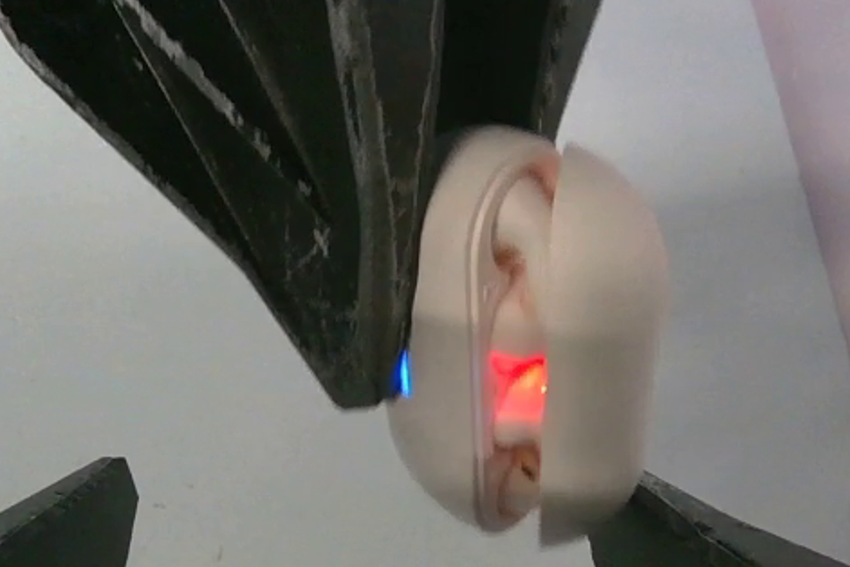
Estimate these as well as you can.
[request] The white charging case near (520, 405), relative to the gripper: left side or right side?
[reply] I'd say right.
